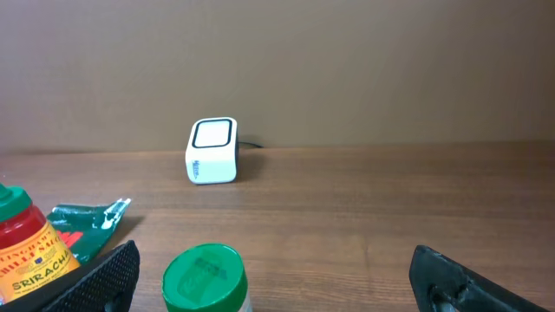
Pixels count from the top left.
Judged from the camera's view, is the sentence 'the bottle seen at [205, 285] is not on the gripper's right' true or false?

true

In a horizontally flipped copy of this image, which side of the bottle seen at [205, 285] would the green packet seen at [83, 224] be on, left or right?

right

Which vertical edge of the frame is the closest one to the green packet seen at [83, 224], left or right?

left

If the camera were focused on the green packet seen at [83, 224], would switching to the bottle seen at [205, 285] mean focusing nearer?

yes

